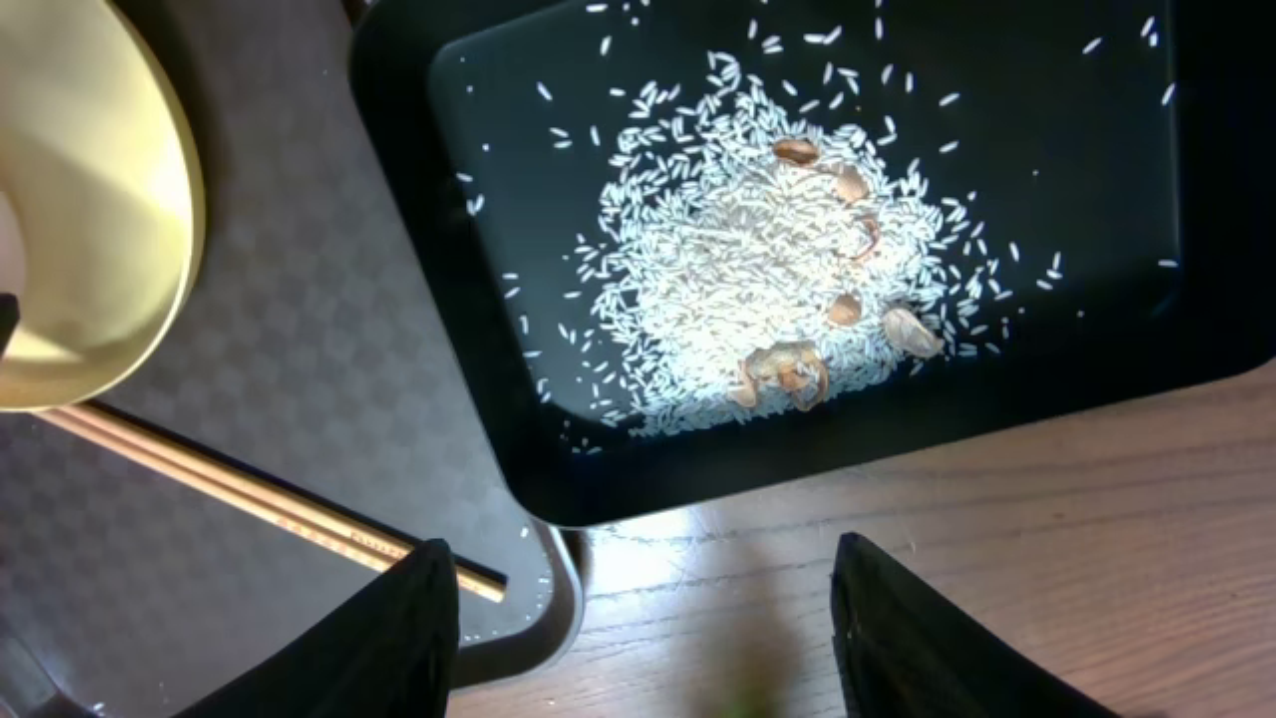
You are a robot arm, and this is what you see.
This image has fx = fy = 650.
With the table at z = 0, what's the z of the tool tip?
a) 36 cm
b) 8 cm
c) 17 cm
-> c)
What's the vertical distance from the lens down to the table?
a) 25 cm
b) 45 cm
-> a)
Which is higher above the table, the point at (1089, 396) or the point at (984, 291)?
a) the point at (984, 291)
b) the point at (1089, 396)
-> b)
